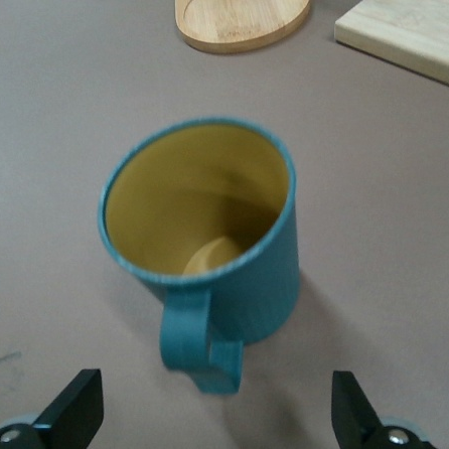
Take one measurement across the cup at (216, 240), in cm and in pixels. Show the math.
Real size ~ 11.8 cm
Edge pixels: (162, 130), (264, 336)
Apparent size = sqrt((264 - 162)**2 + (336 - 130)**2) = 230 px
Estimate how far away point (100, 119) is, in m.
0.351
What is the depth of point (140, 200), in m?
0.186
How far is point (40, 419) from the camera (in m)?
0.116
